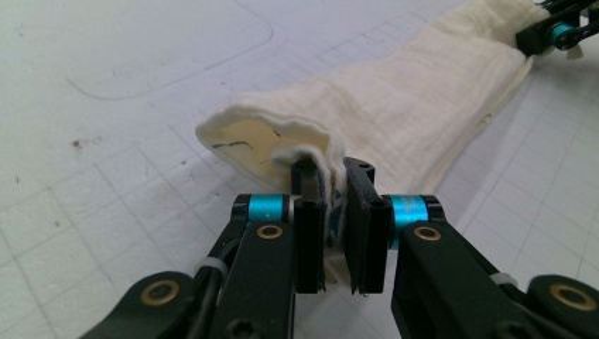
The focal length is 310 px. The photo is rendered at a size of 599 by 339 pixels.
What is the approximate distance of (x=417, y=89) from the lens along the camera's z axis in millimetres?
183

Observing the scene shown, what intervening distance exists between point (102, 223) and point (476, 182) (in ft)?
0.611

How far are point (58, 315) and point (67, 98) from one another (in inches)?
4.71

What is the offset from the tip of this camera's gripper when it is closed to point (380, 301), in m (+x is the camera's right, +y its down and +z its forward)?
(0.023, 0.046, 0.009)

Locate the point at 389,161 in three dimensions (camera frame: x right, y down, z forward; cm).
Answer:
(4.1, -0.4, 14.1)

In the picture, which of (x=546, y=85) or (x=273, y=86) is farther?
(x=546, y=85)

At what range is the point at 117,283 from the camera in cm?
11.4

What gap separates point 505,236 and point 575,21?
196 millimetres

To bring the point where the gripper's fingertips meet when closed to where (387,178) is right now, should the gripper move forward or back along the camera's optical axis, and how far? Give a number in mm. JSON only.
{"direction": "forward", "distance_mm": 21}

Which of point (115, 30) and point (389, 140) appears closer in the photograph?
point (389, 140)

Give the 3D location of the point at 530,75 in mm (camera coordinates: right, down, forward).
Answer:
(191, -78, 252)

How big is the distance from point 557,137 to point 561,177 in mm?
39

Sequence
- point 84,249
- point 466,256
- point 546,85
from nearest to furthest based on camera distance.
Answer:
1. point 466,256
2. point 84,249
3. point 546,85

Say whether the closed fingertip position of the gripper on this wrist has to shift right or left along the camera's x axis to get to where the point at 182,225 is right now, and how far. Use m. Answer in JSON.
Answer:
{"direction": "left", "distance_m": 0.060}

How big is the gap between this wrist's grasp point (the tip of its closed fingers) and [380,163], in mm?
39

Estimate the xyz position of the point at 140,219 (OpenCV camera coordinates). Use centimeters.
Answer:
(-6.8, 2.1, 13.1)

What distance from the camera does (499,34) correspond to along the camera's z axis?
244 millimetres

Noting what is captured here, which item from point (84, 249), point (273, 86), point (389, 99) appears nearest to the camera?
point (84, 249)

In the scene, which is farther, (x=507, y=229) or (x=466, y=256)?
(x=507, y=229)

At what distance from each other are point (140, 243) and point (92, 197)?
0.110 ft

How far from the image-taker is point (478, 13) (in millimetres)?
244

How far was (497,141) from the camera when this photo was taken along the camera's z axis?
19.3cm

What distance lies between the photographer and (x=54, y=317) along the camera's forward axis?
10.5 centimetres

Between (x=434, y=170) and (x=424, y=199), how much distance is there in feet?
0.281

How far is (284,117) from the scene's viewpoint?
0.107 m

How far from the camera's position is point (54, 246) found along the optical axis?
0.391ft

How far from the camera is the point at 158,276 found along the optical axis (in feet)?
0.194
